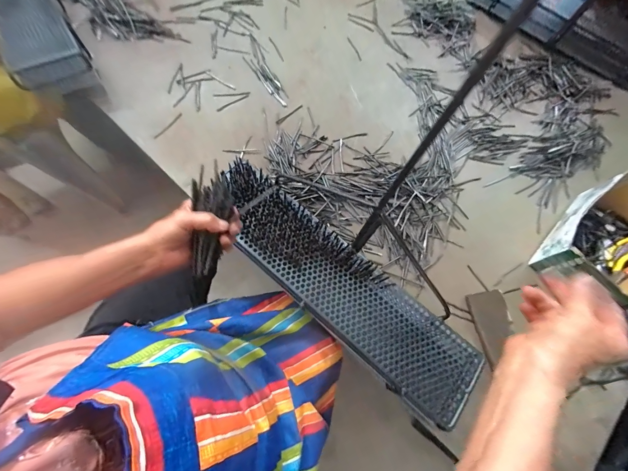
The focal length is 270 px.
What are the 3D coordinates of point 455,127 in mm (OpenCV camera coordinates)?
(393, -298, 757)

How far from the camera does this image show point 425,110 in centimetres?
76.5

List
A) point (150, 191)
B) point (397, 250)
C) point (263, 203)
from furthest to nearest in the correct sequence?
point (150, 191) > point (397, 250) > point (263, 203)

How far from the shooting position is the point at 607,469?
485 mm

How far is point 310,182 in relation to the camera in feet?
2.133

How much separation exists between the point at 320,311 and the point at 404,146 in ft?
1.652

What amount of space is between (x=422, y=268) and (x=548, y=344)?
0.362m

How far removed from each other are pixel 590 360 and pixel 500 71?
90.1 centimetres

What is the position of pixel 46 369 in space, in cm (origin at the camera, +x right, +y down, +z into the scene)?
(-23.8, 12.0, 24.4)

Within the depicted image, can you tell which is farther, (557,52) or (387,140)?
(557,52)

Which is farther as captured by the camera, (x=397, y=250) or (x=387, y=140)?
(x=387, y=140)

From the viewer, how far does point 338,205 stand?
2.130 ft

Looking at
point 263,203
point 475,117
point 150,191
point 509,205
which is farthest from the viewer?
point 150,191

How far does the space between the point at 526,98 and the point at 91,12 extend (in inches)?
50.41

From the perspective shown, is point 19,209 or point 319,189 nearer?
point 319,189

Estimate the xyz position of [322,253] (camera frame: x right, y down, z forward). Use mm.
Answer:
(17, 35, 526)

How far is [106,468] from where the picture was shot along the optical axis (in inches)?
7.93

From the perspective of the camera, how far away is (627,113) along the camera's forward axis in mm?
807

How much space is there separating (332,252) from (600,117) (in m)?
0.906

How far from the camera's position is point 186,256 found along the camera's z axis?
0.375 m

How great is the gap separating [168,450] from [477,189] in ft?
2.602

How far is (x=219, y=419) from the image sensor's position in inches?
10.07

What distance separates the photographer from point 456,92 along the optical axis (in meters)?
0.797
